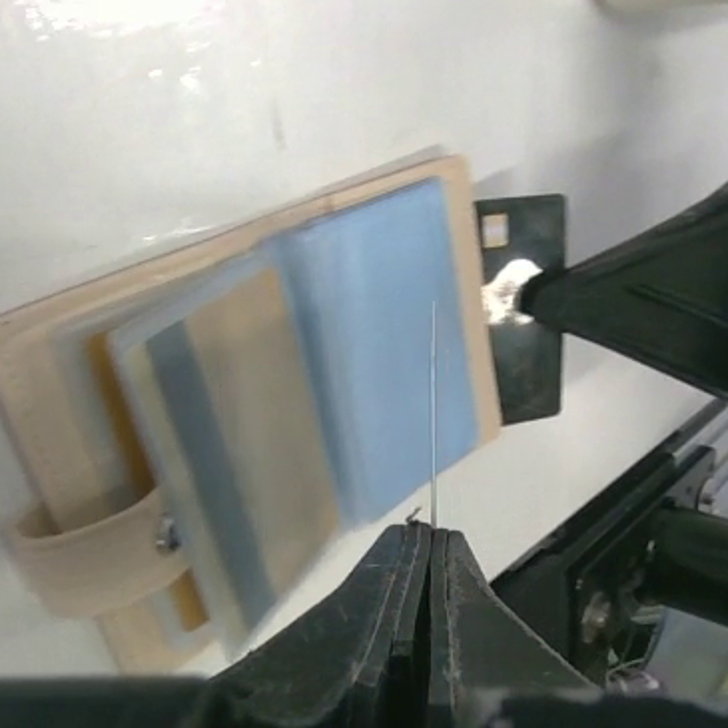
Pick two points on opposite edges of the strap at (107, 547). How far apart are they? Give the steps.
Actual size ≈ 3.0 cm
Edge pixels: (24, 575), (160, 530)
Size in pixels = √((160 − 24)² + (575 − 530)²) = 143 px
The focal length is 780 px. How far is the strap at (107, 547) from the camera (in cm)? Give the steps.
Depth = focal length × actual size ÷ size in pixels = 780 × 3.0 ÷ 143 = 16.4 cm
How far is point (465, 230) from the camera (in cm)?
26.3
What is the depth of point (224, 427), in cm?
19.2
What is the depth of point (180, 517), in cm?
18.1
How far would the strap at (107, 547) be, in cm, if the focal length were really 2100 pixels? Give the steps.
Depth = focal length × actual size ÷ size in pixels = 2100 × 3.0 ÷ 143 = 44.1 cm
